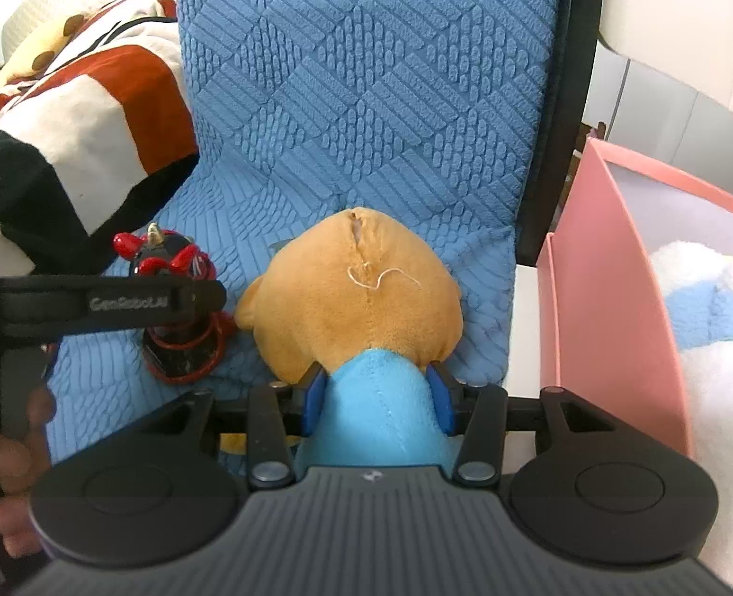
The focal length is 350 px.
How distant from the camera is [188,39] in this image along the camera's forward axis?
0.796ft

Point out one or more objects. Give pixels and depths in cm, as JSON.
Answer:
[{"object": "pink box", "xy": [606, 257], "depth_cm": 13.6}, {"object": "plush toy", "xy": [382, 409], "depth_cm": 10.2}]

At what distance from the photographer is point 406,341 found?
131mm

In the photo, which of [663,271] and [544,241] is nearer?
[663,271]

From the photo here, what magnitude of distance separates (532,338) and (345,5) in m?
0.281

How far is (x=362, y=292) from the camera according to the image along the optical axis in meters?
0.135

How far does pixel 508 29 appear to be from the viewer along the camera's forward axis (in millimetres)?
169

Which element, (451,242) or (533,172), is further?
(451,242)

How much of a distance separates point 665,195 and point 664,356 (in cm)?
16.2

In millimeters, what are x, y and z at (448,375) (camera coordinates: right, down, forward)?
(27, 26, 113)

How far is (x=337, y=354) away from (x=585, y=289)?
0.431 feet

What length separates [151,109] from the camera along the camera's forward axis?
303mm

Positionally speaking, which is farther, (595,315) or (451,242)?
(451,242)

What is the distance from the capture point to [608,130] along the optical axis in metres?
0.676

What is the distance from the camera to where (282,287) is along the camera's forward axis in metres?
0.149

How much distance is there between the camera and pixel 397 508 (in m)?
0.049

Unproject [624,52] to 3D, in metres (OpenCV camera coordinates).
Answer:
(0.158, -0.151, 0.130)

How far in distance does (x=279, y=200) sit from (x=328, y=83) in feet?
0.380
